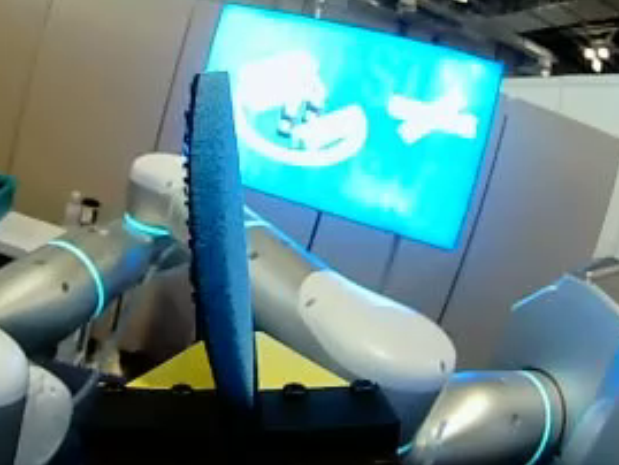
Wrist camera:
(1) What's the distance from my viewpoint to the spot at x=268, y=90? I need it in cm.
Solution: It's about 166.6 centimeters away.
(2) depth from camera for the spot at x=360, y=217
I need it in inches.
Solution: 66.4 inches from the camera.
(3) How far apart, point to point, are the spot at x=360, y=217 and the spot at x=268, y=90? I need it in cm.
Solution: They're about 55.2 centimeters apart.
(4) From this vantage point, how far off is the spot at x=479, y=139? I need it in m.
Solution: Depth: 1.525 meters.
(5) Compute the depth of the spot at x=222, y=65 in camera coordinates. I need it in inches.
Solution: Its depth is about 66.0 inches.
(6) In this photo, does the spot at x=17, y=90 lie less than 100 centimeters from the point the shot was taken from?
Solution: No
